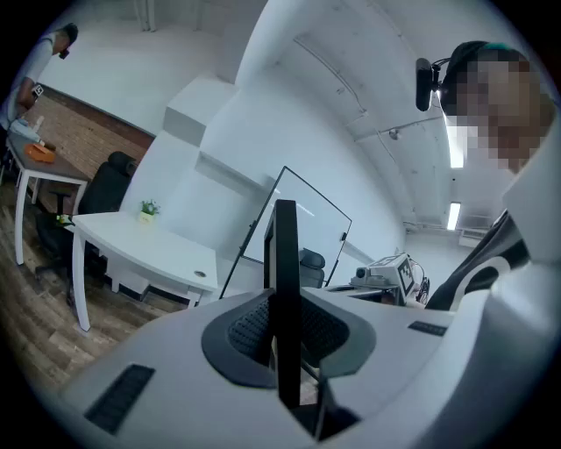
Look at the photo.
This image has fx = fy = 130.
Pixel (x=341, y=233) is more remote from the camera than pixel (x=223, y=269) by 0.31 m.
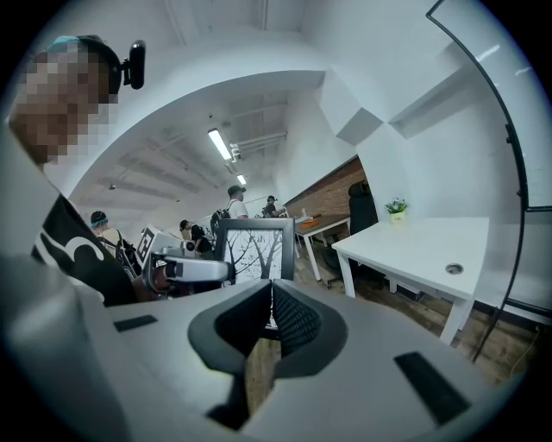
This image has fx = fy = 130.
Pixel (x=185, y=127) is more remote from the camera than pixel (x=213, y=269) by 1.88 m.
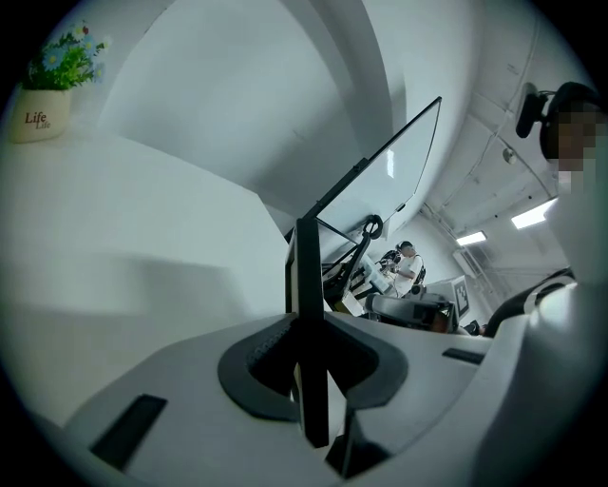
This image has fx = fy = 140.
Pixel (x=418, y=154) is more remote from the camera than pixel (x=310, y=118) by 0.15 m.
